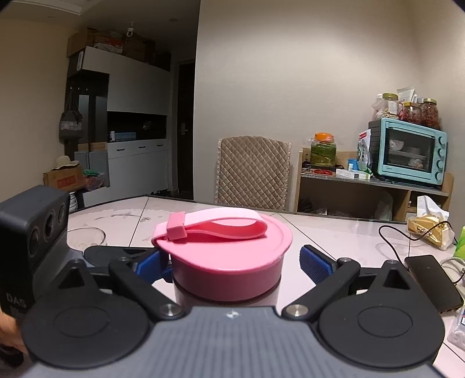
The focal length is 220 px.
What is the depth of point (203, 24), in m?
1.214
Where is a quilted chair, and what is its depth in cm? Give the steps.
Position in the image: (253, 171)
Edges: (216, 169), (289, 175)
Span in pixels = sqrt((289 - 216)^2 + (175 - 169)^2) = 73 px
True span: about 41.4 cm
Depth = focal length * true span / span in pixels = 220 * 41.4 / 73 = 124.8 cm
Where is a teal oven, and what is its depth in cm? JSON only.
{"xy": [407, 151], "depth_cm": 82.2}
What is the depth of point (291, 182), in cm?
126.2
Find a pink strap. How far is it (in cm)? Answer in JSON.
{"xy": [215, 227], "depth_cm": 13.3}
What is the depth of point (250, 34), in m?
1.150
